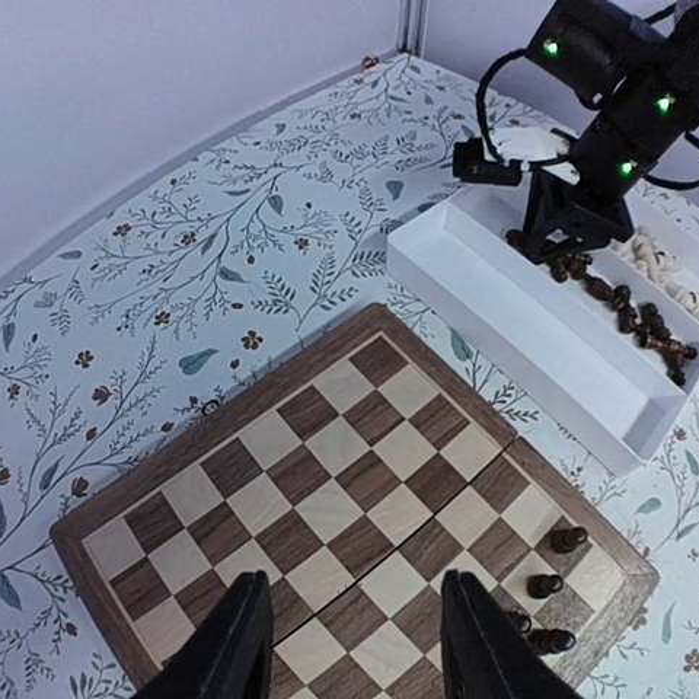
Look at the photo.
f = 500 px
1. Compute the distance along the gripper's forward axis from the finger tips to the white tray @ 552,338.
Approx. 28.7 centimetres.
2. Is the chessboard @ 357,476 at a distance of less than 30 centimetres from the tips of the gripper fingers? Return a boolean.
True
3. Distance from the end of the fingers to the dark pawn @ 565,539, please.
I estimate 21.7 centimetres.
4. Relative to the gripper, how far over to the left or right is the white tray?
16.0 centimetres right or so.
